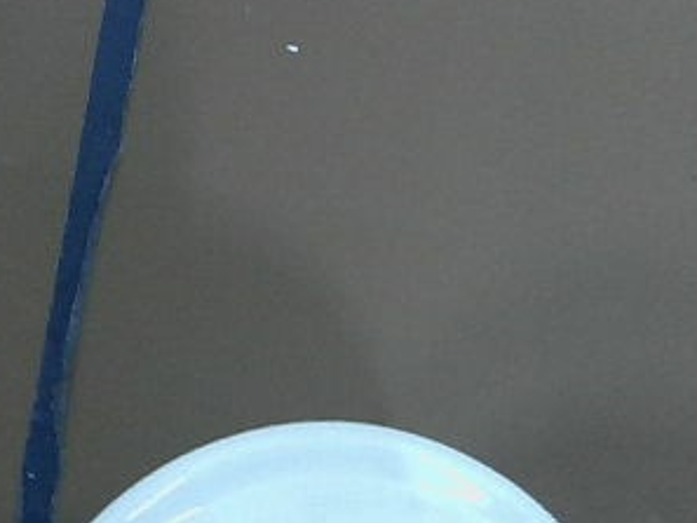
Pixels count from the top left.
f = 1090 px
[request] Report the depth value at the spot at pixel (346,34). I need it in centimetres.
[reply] about 24.8 centimetres
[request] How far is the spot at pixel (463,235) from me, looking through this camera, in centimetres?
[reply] about 25.1 centimetres
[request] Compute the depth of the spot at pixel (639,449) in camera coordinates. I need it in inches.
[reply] about 10.0 inches
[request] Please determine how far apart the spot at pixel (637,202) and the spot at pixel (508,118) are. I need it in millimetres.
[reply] about 35 millimetres
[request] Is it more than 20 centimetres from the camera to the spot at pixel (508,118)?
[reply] yep
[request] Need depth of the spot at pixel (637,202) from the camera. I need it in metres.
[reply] about 0.254 metres
